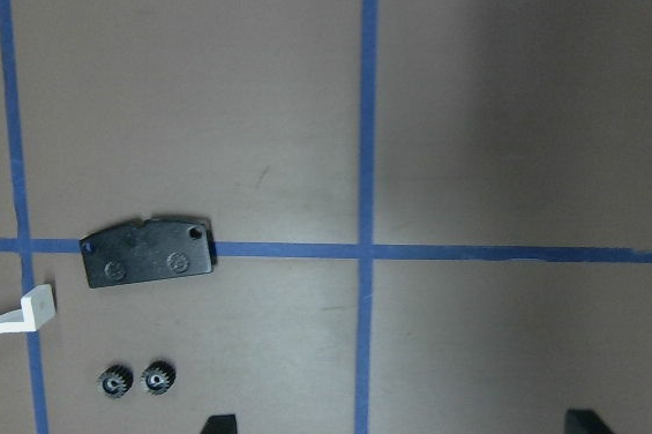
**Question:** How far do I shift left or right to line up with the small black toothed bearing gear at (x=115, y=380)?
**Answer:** Maybe 18.5 cm left.

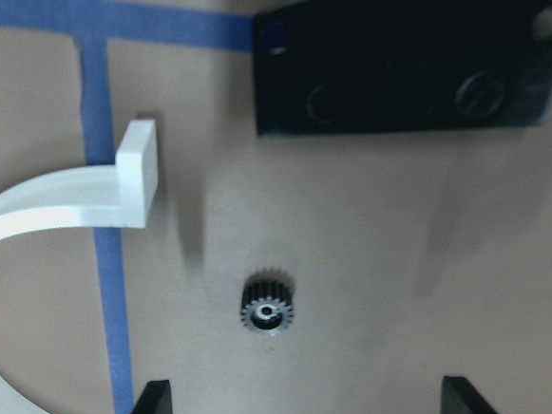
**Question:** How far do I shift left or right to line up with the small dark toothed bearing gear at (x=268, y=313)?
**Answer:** Maybe 1.3 cm left.

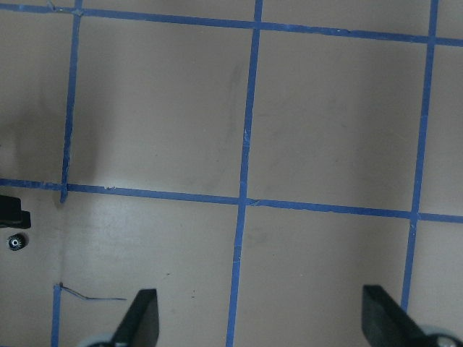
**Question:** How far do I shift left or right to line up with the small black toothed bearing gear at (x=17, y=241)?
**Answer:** Maybe 30.8 cm left.

